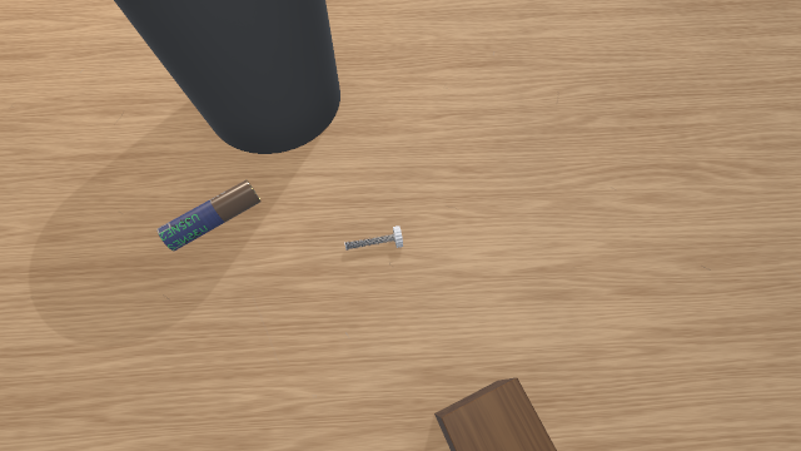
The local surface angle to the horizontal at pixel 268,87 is 89 degrees.
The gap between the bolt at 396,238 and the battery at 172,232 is 6.9 cm.
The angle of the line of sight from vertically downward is 24 degrees.
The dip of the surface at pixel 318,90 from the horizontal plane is 88 degrees.
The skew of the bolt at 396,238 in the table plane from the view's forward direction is 79 degrees.
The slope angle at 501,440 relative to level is 0 degrees.
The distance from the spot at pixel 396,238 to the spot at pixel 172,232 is 14.6 cm.
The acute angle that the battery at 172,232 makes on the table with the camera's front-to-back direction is 55 degrees.
